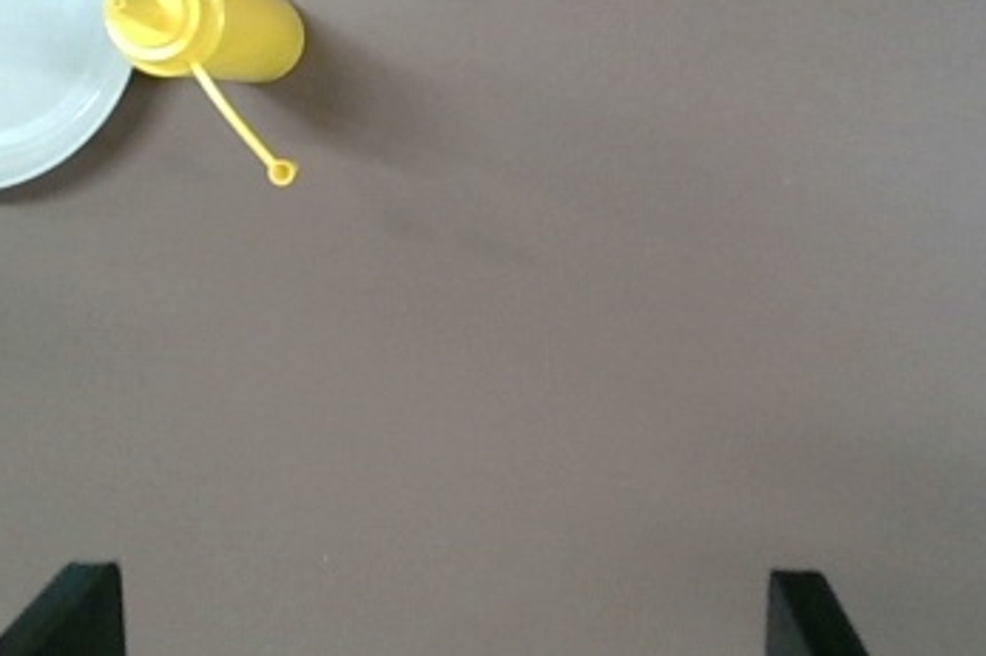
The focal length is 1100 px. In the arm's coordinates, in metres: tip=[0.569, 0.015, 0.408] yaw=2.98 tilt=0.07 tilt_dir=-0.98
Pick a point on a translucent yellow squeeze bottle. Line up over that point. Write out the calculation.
Translucent yellow squeeze bottle: at (183, 18)
Going straight down, the gripper lands at: (539, 260)
Gap right in the picture ≈ -0.131 m
Gap up in the picture ≈ 0.112 m
Picture right, in the arm's axes = (cos(yaw), sin(yaw)) = (cos(2.98), sin(2.98)) = (-0.987, 0.161)
Picture up, in the arm's axes = (-sin(yaw), cos(yaw)) = (-0.161, -0.987)
Move = gap right × picture right + gap up × picture up = -0.131 × (-0.987, 0.161) + 0.112 × (-0.161, -0.987) = (0.111, -0.132) m
Target = tip + move = (0.569, 0.015) + (0.111, -0.132) = (0.680, -0.117) m
Length of the move = √(0.111² + (-0.132)²) = 0.172 m
Lined up before the move (within 0.02 m)? 0.172 ≥ 0.02, so no
